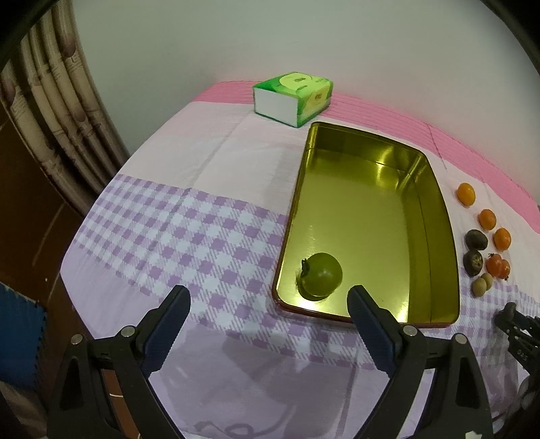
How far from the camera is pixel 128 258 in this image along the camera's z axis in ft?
0.67

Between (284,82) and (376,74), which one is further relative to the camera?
(376,74)

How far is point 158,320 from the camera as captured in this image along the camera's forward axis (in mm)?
74

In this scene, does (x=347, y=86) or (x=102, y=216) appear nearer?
(x=102, y=216)

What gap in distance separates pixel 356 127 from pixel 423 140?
0.547 feet

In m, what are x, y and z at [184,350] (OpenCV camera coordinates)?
(-0.077, 0.110, 0.157)

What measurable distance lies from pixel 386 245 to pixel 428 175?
12.2 centimetres

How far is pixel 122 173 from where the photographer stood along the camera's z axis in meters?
0.28

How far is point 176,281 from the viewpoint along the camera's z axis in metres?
0.19

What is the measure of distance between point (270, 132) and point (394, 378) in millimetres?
336

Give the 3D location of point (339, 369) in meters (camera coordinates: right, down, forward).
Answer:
(0.062, 0.123, 0.145)

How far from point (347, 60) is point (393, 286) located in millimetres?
468

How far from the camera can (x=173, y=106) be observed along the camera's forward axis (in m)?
0.58

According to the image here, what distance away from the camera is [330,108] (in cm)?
36.6

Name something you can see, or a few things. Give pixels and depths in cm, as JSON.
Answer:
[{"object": "green tissue pack", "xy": [293, 98], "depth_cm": 27.6}]

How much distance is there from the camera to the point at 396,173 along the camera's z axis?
0.26 metres

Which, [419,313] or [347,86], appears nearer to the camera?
[419,313]

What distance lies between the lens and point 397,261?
0.20m
